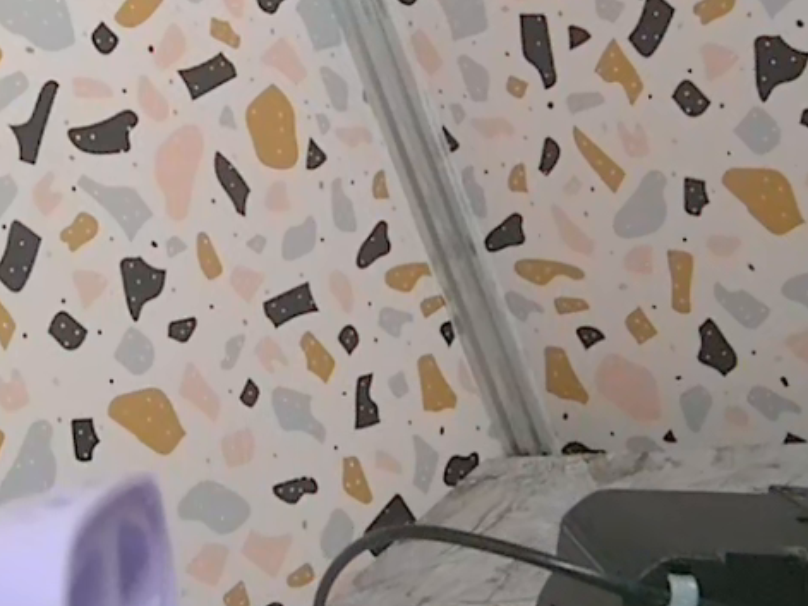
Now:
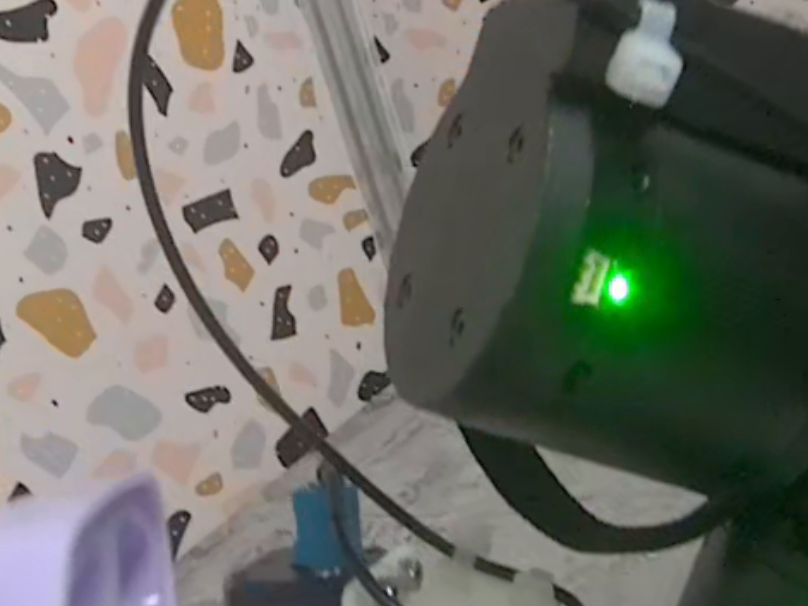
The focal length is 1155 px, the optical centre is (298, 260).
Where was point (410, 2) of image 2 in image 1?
[476, 92]
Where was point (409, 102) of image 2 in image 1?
[480, 189]
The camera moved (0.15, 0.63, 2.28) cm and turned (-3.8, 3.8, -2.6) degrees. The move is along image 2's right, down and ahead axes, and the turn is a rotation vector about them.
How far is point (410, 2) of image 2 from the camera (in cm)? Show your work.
Same point in image 1: (476, 92)
Lens distortion: small, but non-square pixels can throw off triangulation
Depth by eye ≈ 96.2 cm
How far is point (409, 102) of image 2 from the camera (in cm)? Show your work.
Same point in image 1: (480, 189)
Lens distortion: small, but non-square pixels can throw off triangulation
Depth by eye ≈ 99.8 cm
